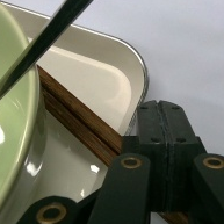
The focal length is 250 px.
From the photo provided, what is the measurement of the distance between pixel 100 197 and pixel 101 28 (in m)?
0.134

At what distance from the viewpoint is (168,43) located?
16.0 cm

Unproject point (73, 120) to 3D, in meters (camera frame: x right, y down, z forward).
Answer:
(-0.015, 0.003, 0.105)

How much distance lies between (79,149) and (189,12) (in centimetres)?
11.9

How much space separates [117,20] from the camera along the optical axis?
171 mm

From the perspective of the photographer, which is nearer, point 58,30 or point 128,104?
point 58,30

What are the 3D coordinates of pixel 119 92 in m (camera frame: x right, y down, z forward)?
(0.004, -0.011, 0.147)

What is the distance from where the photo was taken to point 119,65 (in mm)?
149

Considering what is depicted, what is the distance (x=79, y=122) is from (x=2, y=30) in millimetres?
43

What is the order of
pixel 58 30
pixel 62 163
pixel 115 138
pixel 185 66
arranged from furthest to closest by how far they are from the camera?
pixel 185 66 → pixel 62 163 → pixel 115 138 → pixel 58 30

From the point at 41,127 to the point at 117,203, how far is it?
0.032 m

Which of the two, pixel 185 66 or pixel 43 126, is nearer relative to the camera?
pixel 43 126

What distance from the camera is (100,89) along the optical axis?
0.485ft

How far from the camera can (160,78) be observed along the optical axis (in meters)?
0.150

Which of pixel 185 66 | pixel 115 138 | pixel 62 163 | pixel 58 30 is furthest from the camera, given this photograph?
pixel 185 66

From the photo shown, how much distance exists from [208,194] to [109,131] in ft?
0.159

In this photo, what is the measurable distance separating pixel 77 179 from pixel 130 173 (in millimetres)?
68

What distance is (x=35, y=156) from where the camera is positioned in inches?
3.17

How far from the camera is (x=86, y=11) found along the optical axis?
176mm

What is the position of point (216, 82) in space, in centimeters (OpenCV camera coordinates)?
(6.3, -1.8, 14.7)

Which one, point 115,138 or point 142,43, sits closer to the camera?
point 115,138

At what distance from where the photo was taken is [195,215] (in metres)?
0.073

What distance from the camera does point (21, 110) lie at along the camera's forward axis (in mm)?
122
